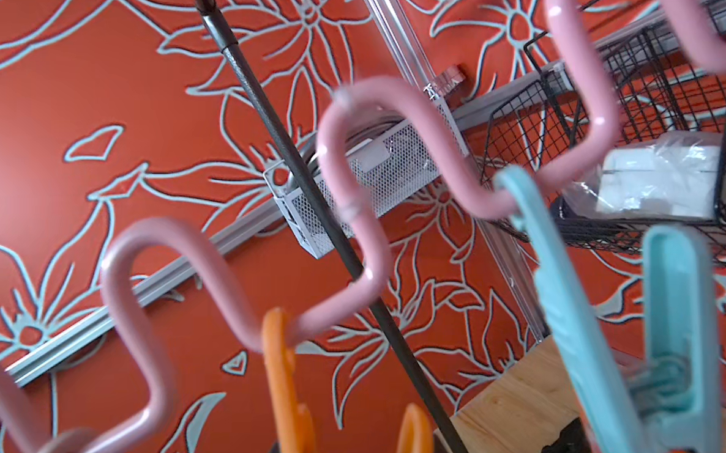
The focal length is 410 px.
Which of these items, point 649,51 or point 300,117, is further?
point 300,117

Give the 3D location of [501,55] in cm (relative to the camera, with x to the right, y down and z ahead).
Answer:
(17.6, -20.3, 52.6)

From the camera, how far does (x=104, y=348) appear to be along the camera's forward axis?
59.3 cm

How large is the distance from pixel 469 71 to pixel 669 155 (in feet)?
1.358

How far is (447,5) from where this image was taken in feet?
1.845

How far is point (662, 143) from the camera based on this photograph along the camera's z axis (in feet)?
0.729

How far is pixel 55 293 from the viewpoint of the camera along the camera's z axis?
0.571 m

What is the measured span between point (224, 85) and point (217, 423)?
486 millimetres

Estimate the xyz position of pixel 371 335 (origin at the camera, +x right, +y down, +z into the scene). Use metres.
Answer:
(0.014, 0.174, 0.704)

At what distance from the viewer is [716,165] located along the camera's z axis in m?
0.203

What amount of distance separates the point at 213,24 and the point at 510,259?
0.596m

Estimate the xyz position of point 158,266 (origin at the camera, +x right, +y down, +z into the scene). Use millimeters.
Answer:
(-303, 54, 603)

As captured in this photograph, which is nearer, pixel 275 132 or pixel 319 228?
pixel 275 132

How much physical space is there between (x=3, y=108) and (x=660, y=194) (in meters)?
0.732

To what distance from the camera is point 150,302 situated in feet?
1.986

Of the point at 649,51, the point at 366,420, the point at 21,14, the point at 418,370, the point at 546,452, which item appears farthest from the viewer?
the point at 366,420

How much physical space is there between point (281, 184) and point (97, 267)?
28.6cm

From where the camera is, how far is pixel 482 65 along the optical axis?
0.564m

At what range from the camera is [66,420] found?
0.584 meters

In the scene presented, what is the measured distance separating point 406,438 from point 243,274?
0.591 m

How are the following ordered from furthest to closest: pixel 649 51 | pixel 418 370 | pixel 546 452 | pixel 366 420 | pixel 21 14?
1. pixel 366 420
2. pixel 21 14
3. pixel 546 452
4. pixel 418 370
5. pixel 649 51

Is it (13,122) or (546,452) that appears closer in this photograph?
(546,452)

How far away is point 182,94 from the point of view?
0.604 m
